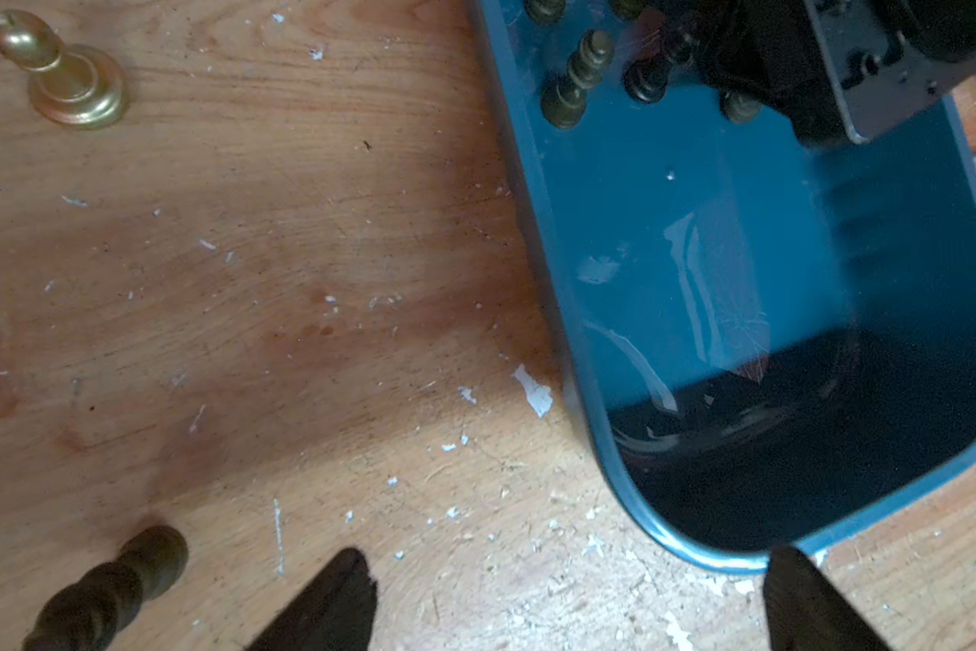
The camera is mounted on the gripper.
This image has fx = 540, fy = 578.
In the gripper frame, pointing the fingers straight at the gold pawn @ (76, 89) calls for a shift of 14.7 centimeters to the left and 6.0 centimeters up.
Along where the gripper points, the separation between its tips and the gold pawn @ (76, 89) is 10.6 centimeters.
